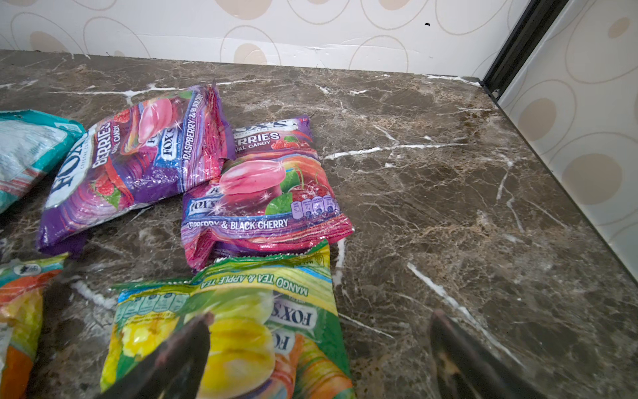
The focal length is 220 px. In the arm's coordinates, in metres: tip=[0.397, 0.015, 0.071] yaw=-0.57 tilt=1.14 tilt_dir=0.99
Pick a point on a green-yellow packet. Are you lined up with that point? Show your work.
Green-yellow packet: pixel (241, 311)
Where the gripper would land if lowered straight down: (313, 339)
Error right in the image: about -0.039 m
Error up in the image: about 0.012 m
Image right, in the arm's axes = (cos(yaw), sin(yaw)) = (cos(-0.57), sin(-0.57)) = (0.842, -0.540)
Image up, in the arm's axes = (-sin(yaw), cos(yaw)) = (0.540, 0.842)
Move = error right * image right + error up * image up = -0.039 * (0.842, -0.540) + 0.012 * (0.540, 0.842) = (-0.026, 0.031) m
Target = tip + move = (0.397, 0.015) + (-0.026, 0.031) = (0.371, 0.046) m
Distance to move = sqrt((-0.026)^2 + 0.031^2) = 0.040 m
Lined up (within 0.02 m)? 0.040 >= 0.02, so no
